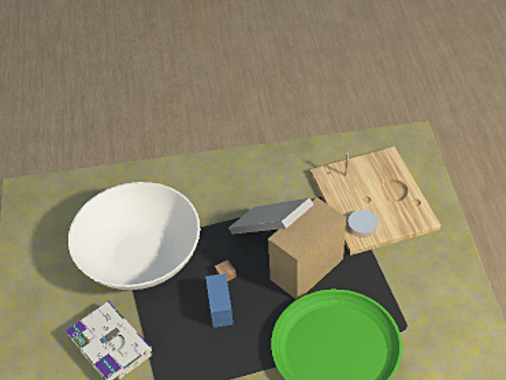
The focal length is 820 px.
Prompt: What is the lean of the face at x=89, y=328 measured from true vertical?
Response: about 90°

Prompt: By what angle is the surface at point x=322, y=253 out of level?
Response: about 90°

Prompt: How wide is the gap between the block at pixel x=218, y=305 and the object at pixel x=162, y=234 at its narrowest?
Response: about 0.034 metres

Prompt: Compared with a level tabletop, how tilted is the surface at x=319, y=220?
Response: about 0°

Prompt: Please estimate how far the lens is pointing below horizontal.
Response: about 49°

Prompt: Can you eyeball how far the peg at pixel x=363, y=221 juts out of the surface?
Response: about 0.012 metres

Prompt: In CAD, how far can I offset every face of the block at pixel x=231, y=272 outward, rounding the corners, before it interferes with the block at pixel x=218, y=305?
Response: about 0.012 metres

